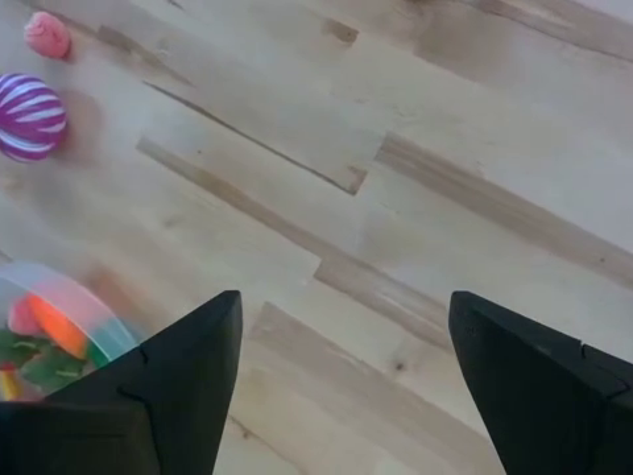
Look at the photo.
Depth of the pink-striped ball located at (23, 116) from the viewer?
A) 2.3 inches B) 10.9 inches C) 5.0 inches
Answer:
B
how far is it pixel (288, 331) to the pink-striped ball located at (23, 116)
A) 8.7 inches B) 18.5 inches
Answer:
A
From this vantage point, how far off is pixel (74, 285)?
A) 96.2 inches B) 46.9 inches C) 11.2 inches D) 22.9 inches
Answer:
C
what's the real distance pixel (74, 285) to pixel (365, 197)
A) 7.9 inches B) 5.2 inches
Answer:
A
